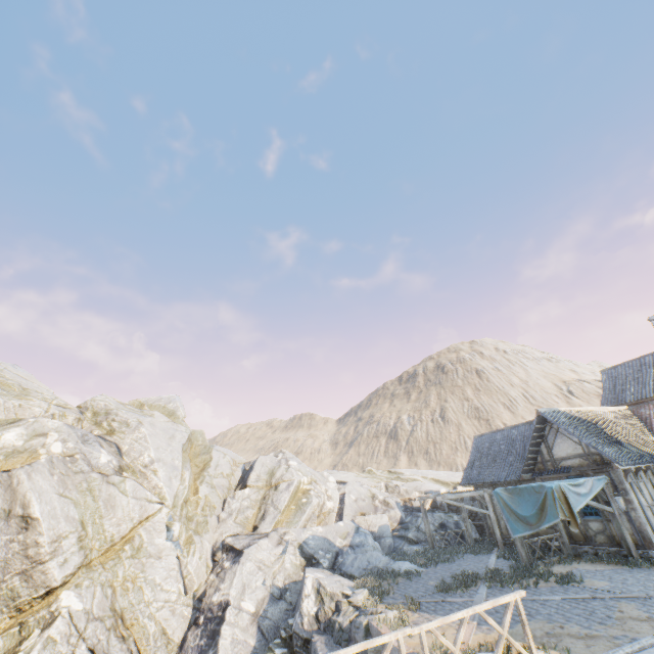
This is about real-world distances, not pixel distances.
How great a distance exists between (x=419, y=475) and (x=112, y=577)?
3119 cm

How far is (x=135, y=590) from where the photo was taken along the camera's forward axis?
1480 cm

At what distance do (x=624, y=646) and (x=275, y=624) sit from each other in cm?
1327

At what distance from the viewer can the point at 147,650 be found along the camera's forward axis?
45.2ft

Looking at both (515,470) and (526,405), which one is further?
(526,405)

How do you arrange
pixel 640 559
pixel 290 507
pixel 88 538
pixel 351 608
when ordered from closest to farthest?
pixel 351 608 < pixel 640 559 < pixel 88 538 < pixel 290 507

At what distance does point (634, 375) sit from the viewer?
2302 centimetres

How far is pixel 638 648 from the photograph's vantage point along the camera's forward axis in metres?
7.04

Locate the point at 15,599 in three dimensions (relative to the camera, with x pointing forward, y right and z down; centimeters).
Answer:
(1219, -1160, 1015)

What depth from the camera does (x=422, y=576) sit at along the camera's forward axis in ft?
48.8

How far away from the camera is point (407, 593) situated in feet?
42.1

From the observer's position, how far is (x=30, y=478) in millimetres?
14461

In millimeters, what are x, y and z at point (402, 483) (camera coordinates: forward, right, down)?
(35312, 8111, 16939)

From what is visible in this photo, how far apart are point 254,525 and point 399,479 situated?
21.8 meters

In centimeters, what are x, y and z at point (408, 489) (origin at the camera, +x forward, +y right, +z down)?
(2844, 706, 1417)

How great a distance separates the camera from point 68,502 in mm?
15141

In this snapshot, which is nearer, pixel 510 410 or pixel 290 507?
pixel 290 507

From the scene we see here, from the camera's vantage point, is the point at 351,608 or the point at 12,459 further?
the point at 12,459

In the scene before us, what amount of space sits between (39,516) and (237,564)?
9.14m

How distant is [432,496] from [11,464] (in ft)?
71.2

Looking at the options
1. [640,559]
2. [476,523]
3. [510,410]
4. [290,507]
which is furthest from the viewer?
[510,410]

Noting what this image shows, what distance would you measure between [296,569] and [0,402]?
694 inches

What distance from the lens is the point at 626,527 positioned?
535 inches
